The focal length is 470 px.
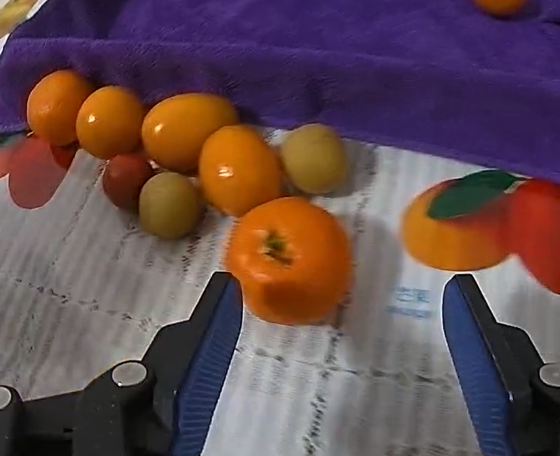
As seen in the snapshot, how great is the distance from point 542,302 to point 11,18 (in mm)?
411

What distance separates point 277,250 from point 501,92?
0.10m

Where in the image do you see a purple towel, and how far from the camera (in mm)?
[371,57], 169 mm

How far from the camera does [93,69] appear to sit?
21.4 centimetres

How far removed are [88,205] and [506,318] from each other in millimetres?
180

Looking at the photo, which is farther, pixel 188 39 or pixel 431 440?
pixel 188 39

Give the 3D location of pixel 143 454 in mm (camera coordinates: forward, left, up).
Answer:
(71, 24, -39)

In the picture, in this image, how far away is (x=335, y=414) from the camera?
0.14 metres

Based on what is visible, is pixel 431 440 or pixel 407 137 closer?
pixel 431 440

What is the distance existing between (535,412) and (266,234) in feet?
0.31

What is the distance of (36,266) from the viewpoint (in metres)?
0.19

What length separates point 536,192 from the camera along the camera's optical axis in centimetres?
16.9

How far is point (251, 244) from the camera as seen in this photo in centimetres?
14.4

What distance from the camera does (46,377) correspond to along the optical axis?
0.544 feet

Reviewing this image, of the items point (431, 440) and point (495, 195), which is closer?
point (431, 440)

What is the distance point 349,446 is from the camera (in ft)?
0.46

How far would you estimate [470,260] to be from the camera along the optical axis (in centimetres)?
16.2

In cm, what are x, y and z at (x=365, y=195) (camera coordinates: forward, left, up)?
(18.3, -3.4, 1.3)
